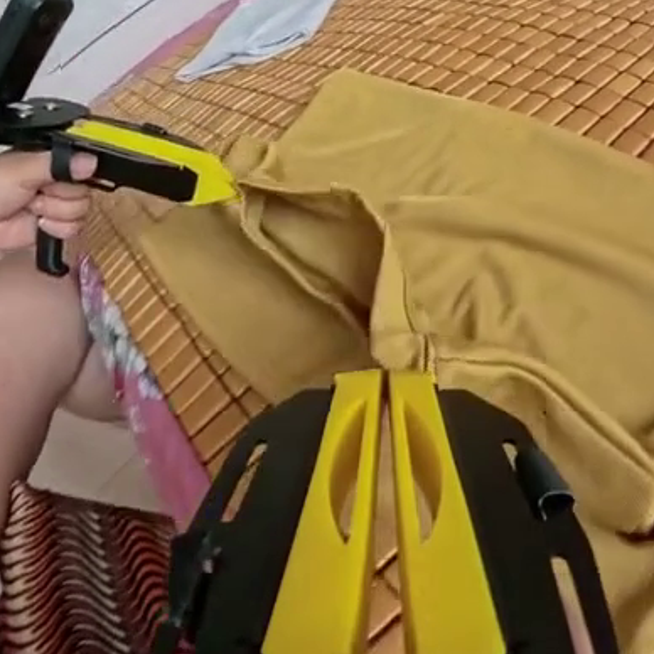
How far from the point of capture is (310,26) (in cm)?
61.1

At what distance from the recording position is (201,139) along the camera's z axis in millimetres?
527

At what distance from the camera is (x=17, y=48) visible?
0.23 m

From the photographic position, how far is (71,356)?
1.597 feet

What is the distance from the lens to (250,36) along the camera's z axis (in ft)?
2.23

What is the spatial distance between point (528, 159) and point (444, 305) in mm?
136

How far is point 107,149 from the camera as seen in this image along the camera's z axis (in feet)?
0.86

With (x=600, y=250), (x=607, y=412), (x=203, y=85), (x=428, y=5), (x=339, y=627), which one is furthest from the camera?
(x=203, y=85)

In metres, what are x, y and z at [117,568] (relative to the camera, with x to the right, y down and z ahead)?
(-0.179, 0.193, 0.341)

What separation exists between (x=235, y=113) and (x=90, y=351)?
31.7cm

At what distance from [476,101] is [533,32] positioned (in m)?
0.17

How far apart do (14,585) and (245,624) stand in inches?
13.14

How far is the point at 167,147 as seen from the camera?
0.934 feet

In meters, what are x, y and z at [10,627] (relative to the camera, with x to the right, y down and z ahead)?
(-0.225, 0.195, 0.245)

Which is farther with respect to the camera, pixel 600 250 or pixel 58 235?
pixel 58 235

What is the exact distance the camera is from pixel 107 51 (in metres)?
0.93

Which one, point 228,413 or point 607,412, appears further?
point 228,413

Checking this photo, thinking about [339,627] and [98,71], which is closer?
[339,627]

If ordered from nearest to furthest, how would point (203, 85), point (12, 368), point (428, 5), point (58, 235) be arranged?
point (58, 235) → point (12, 368) → point (428, 5) → point (203, 85)

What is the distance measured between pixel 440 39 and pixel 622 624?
0.54 metres

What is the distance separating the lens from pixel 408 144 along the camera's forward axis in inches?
14.14

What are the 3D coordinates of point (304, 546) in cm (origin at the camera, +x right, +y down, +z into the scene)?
(-0.4, 3.5, 7.1)

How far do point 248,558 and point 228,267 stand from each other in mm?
307
